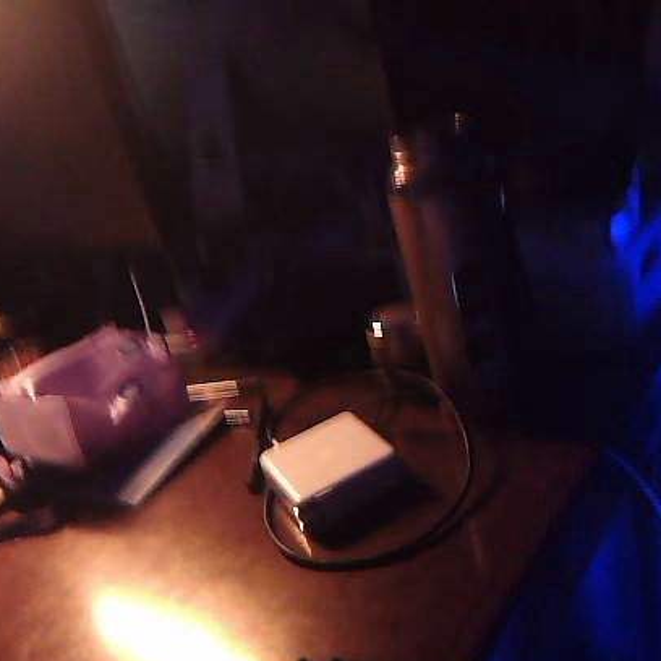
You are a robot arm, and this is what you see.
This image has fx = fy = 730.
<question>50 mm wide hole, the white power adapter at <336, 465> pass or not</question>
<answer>no</answer>
